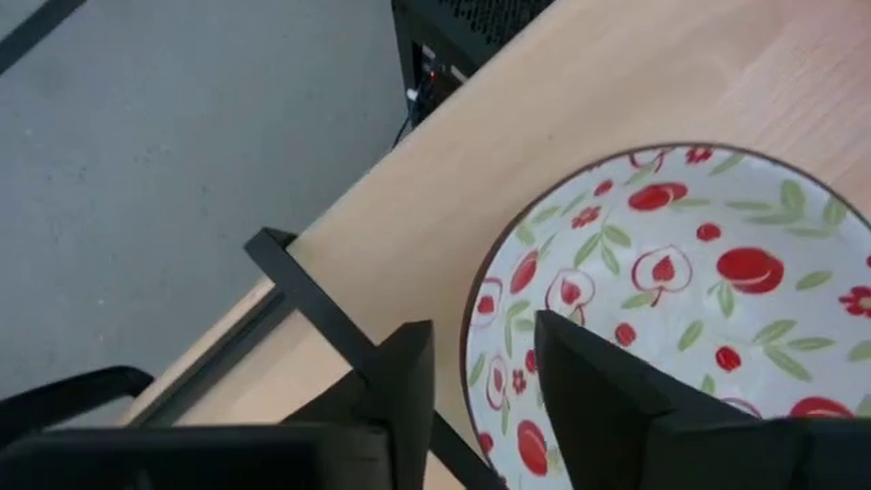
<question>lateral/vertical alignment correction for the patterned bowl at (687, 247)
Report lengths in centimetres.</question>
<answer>right 7.7; up 0.4</answer>
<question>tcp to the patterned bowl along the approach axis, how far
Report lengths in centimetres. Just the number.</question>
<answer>4.8</answer>
